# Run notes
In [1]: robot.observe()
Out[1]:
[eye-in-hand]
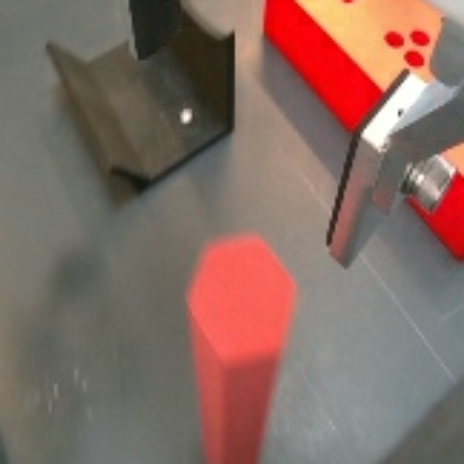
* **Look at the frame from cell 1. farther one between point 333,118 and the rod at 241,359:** point 333,118
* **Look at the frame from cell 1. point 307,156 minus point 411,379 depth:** 7.3 centimeters
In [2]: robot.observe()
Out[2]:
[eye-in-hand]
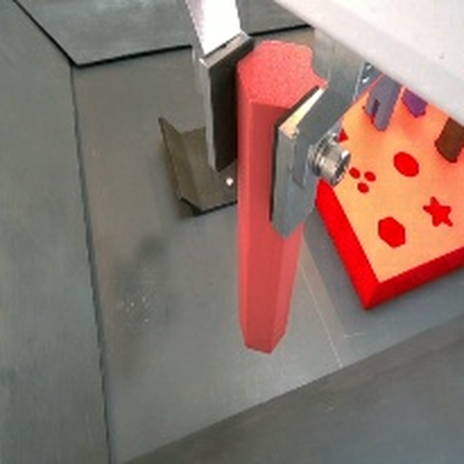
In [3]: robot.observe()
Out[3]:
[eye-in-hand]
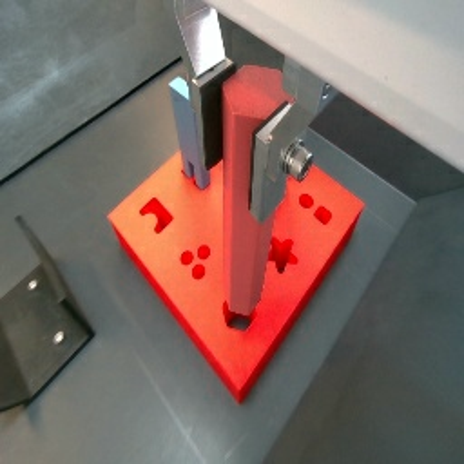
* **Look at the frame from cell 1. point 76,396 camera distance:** 27.4 centimeters
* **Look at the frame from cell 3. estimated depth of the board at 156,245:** 33.3 centimeters
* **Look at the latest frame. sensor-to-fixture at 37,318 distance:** 34.5 centimeters
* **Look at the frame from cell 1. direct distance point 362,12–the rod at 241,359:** 29.0 centimeters
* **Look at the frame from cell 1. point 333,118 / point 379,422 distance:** 18.6 centimeters
